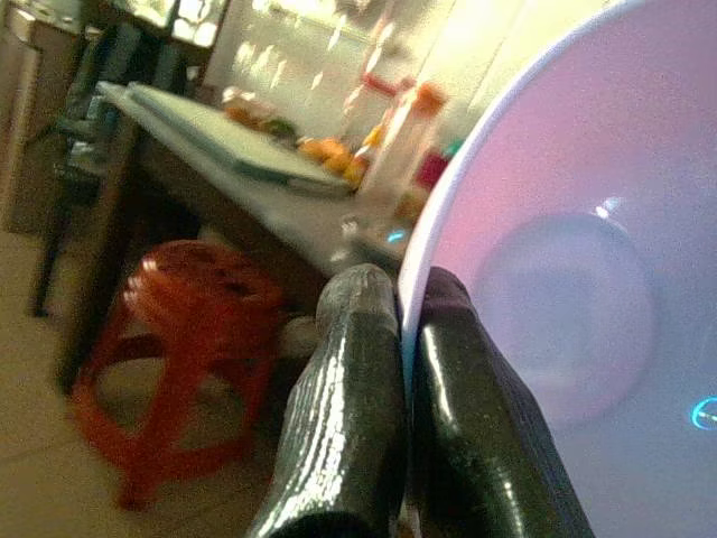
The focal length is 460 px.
So how far away from us is point (365, 174) in this picture?
A. 42.9 cm
B. 128.4 cm
C. 89.1 cm
D. 61.8 cm
C
what is distance of point (584, 414) to the camera
A. 14.1 cm
B. 21.7 cm
C. 9.2 cm
D. 6.0 cm
A
Looking at this photo, what's the depth of point (242, 290)?
A. 46.9 cm
B. 93.0 cm
B
Report the depth value at point (606, 157).
A. 5.8 cm
B. 2.7 cm
C. 12.3 cm
D. 1.3 cm
C
